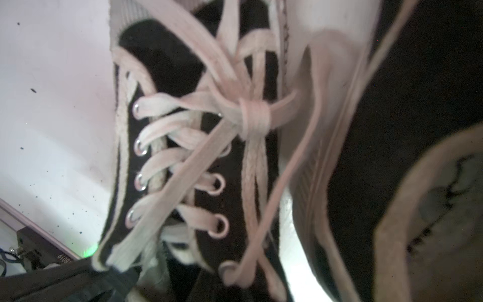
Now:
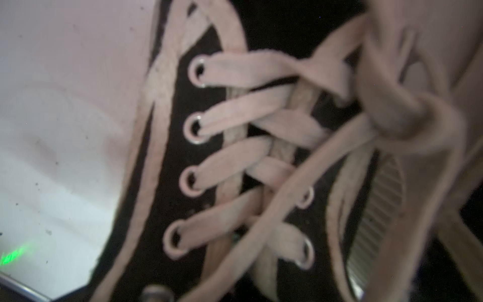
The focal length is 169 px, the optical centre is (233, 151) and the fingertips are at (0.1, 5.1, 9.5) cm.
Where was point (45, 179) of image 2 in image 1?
[99, 192]
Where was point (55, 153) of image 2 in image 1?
[102, 173]
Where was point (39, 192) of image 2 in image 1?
[95, 201]
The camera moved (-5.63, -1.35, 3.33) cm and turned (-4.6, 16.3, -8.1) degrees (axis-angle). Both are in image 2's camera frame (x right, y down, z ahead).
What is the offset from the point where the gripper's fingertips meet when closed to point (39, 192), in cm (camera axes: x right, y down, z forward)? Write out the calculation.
Match in image 1: (95, 201)
Lens distortion: small, but non-square pixels can throw off triangulation
Depth ~ 11.3 cm
Right of the camera = (x - centre x) * depth / focal length = (39 - 233) * 11.3 / 169 = -13.0 cm
Down from the camera = (y - centre y) * depth / focal length = (192 - 151) * 11.3 / 169 = 2.7 cm
From the fingertips = (right, down, depth) - fingertips = (-13.0, 2.7, 11.3) - (0.1, 5.1, 9.5) = (-13.1, -2.4, 1.8) cm
Between the fingers? no
